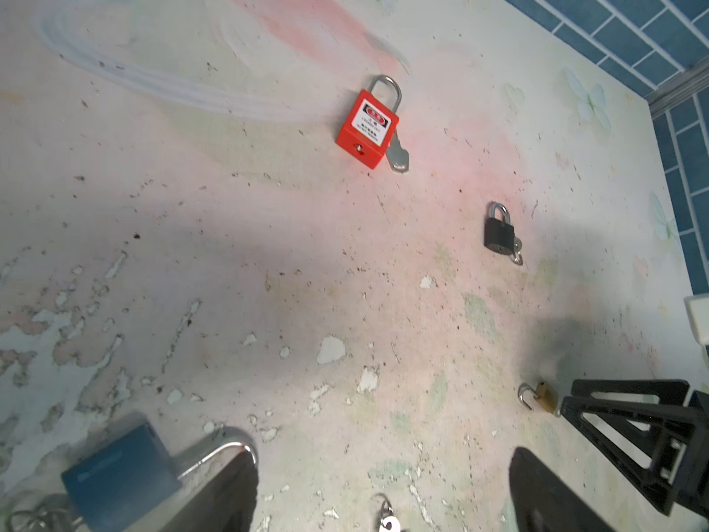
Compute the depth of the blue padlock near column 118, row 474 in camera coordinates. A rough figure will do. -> Estimated at 143 mm.
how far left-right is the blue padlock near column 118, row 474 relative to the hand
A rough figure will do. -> Close to 125 mm to the left.
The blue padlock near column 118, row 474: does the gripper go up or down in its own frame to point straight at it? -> You'd move down.
